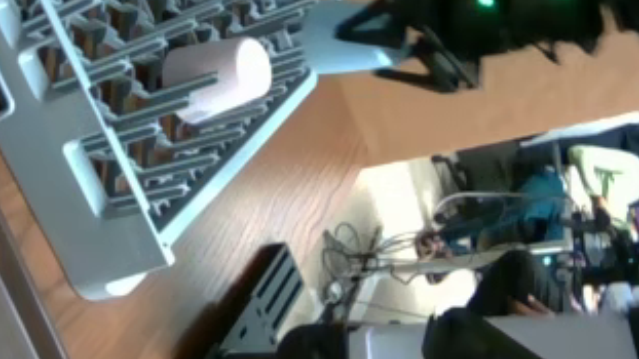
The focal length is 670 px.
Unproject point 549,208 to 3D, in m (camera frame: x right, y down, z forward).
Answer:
(0.950, 0.110, 3.037)

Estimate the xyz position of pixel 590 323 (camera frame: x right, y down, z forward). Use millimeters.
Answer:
(175, 93, 488)

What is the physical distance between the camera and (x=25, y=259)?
47.3 centimetres

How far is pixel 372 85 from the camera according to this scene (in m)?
1.039

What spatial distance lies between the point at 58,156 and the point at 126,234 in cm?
7.4

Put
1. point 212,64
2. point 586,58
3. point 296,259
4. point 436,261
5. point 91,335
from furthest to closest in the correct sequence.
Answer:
point 436,261 > point 586,58 > point 296,259 > point 212,64 > point 91,335

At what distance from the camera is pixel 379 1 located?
1.930 feet

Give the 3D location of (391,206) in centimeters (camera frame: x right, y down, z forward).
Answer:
(32.7, 12.0, 332.9)

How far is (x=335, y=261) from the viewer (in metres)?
2.779

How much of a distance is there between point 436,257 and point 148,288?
2.626m

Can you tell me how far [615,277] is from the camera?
246.0 centimetres

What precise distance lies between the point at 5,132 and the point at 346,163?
612mm

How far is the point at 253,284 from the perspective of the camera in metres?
0.731

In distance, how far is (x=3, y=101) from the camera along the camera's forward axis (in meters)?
0.453

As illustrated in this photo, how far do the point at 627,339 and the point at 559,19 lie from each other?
226 mm

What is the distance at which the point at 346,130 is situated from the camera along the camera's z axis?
1.031 m

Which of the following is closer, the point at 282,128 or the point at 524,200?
the point at 282,128

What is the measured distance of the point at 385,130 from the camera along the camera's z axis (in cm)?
106.9

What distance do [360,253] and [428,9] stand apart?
8.090 feet

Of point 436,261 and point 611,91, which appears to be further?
point 436,261

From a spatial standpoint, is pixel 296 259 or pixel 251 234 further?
pixel 296 259

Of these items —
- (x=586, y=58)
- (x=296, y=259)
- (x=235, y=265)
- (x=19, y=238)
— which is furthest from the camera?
(x=586, y=58)

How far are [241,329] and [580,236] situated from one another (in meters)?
2.069
